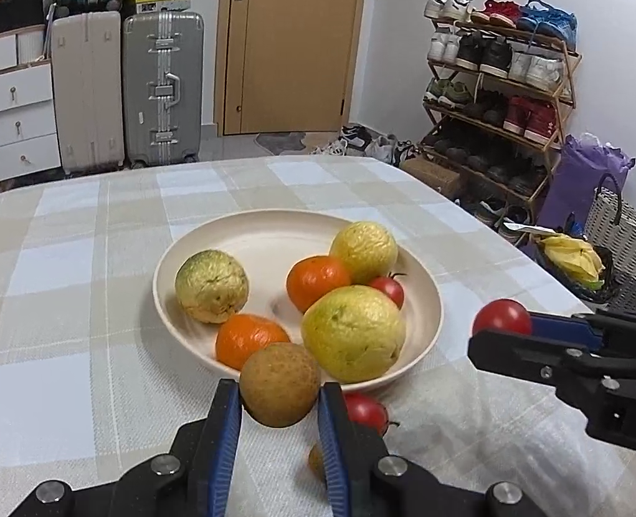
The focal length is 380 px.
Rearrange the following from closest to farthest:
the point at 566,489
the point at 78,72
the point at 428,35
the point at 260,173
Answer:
the point at 566,489 → the point at 260,173 → the point at 78,72 → the point at 428,35

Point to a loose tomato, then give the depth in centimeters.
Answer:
[367,410], 20.2 centimeters

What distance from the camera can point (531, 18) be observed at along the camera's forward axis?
1287 mm

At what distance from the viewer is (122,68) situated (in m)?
1.51

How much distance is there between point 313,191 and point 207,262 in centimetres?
30.0

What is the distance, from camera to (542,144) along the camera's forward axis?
146.4 centimetres

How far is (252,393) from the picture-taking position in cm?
12.3

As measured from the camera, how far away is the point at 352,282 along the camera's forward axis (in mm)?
325

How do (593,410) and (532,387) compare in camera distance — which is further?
(532,387)

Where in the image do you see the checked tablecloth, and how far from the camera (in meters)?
[40,276], 0.297 meters

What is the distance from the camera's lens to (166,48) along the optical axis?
1.53 m

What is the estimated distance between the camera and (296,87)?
8.557ft

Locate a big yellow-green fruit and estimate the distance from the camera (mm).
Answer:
(354, 333), 220 mm

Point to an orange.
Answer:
(250,340)

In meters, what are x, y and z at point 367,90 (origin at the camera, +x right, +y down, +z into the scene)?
(0.406, -1.319, 2.801)

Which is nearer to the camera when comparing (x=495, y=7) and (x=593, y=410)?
(x=593, y=410)

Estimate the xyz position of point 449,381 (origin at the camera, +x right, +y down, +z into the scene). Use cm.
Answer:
(10.2, 9.1, 27.0)

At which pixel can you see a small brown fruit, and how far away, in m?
(281, 383), 0.123 m

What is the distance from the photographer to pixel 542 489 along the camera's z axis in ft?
0.63

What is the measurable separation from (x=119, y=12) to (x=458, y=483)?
2.09m

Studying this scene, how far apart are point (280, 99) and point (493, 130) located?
153.2 cm

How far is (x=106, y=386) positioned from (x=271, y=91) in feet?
8.64

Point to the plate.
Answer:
(227, 232)
